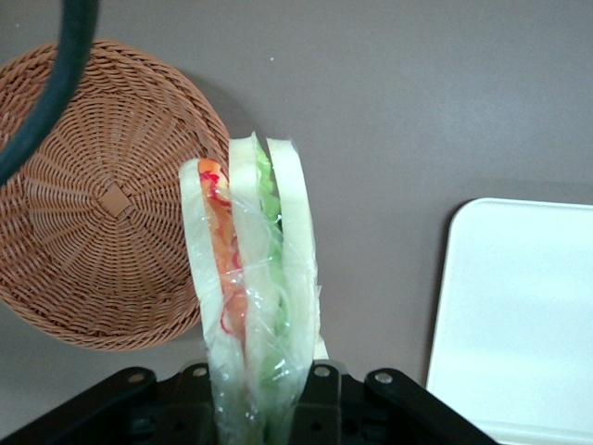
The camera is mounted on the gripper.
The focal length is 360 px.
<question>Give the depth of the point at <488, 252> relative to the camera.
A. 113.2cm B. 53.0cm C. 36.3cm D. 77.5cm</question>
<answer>C.</answer>
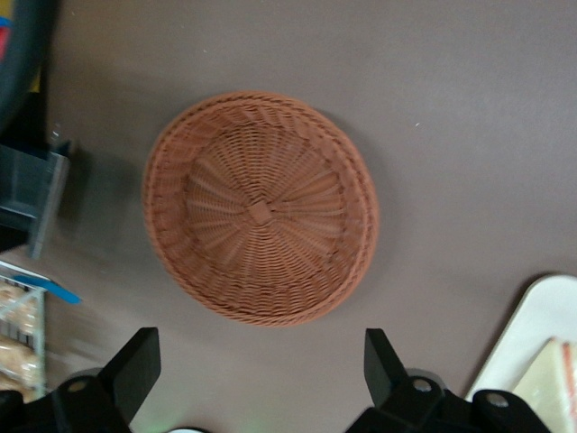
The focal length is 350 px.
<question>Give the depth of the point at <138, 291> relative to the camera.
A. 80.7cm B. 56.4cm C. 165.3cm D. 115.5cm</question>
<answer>B.</answer>
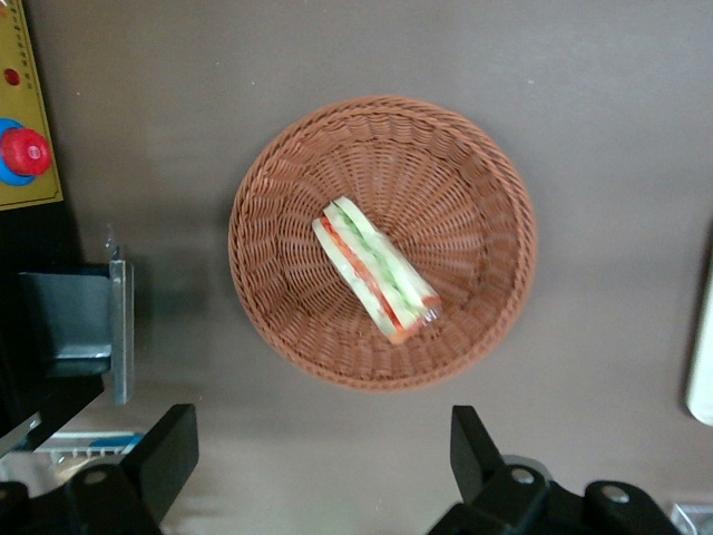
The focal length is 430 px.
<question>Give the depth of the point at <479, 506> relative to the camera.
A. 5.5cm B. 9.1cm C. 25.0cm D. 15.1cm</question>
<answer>B.</answer>
